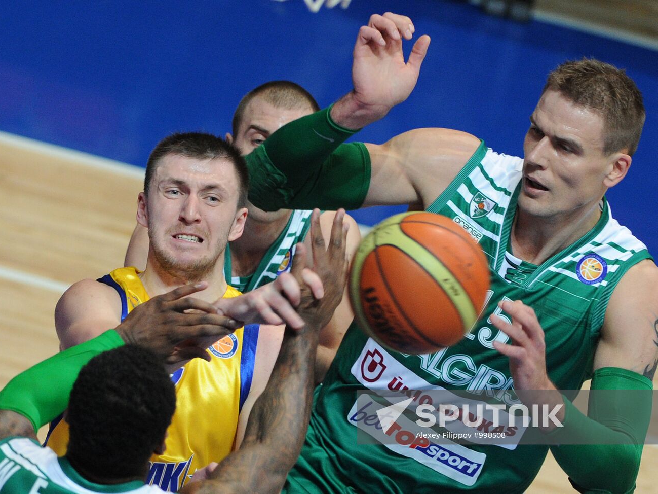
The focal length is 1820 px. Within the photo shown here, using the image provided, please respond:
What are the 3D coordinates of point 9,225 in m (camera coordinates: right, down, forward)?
(-2.38, -0.16, 13.54)

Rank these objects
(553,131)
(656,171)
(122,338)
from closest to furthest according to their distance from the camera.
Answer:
(122,338) < (553,131) < (656,171)

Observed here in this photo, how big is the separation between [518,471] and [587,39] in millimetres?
18836

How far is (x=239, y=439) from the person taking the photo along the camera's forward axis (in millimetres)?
6590

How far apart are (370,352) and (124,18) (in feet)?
49.0

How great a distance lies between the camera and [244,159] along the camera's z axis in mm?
7473

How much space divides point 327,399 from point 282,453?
1957mm

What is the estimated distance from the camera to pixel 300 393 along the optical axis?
555 centimetres

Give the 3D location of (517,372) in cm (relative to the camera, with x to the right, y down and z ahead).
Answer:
(55, 37, 535)

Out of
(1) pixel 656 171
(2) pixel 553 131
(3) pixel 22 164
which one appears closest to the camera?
(2) pixel 553 131

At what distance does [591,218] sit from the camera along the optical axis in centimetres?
698

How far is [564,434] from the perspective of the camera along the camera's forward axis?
19.0ft

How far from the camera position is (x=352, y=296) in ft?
19.7

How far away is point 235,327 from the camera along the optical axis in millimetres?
5270

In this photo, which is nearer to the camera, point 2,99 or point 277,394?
point 277,394

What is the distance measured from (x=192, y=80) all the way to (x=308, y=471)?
40.4ft

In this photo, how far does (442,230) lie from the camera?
598cm

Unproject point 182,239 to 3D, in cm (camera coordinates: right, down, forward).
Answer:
(-54, -3, 674)

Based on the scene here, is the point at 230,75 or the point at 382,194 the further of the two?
the point at 230,75

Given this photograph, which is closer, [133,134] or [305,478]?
[305,478]

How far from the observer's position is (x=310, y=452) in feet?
23.6

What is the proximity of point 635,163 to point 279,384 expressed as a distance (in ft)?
46.9

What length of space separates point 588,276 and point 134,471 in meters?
2.66
